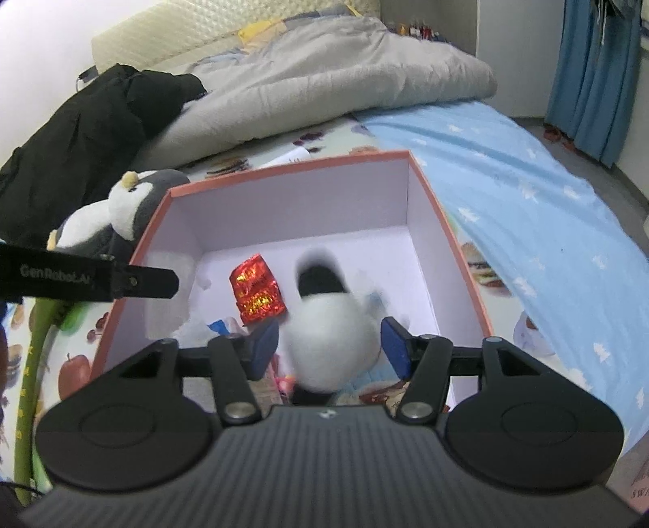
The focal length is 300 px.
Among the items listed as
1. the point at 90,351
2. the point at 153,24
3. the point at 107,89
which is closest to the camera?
the point at 90,351

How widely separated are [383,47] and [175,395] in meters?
1.13

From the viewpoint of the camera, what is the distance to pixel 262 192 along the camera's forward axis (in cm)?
36.1

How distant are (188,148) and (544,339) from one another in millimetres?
675

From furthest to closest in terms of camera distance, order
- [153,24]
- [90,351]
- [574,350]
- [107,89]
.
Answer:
1. [153,24]
2. [107,89]
3. [90,351]
4. [574,350]

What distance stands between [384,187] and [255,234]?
0.19m

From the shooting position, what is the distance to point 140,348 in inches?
9.90

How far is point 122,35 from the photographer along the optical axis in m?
1.16

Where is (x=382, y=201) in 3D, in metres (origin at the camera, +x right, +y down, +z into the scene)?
(0.068, -0.064, 0.380)

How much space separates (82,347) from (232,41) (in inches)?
68.94

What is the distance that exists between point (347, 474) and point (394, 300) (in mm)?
304

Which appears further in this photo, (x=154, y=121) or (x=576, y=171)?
(x=576, y=171)

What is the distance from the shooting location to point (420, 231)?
0.34 metres

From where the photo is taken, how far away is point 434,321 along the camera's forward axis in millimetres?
305

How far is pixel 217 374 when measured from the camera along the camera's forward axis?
70 mm

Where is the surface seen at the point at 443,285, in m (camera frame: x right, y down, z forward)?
(0.108, 0.032, 0.271)

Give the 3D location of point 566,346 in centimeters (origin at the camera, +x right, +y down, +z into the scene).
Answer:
(26.9, 10.8, 25.0)

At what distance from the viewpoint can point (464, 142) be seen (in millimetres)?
523

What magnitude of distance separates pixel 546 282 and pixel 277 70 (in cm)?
73.3

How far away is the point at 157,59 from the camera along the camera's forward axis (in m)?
1.35

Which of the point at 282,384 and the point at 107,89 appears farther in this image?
the point at 107,89

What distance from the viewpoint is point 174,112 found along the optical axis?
51.4cm

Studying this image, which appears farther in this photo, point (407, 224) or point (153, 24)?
point (153, 24)
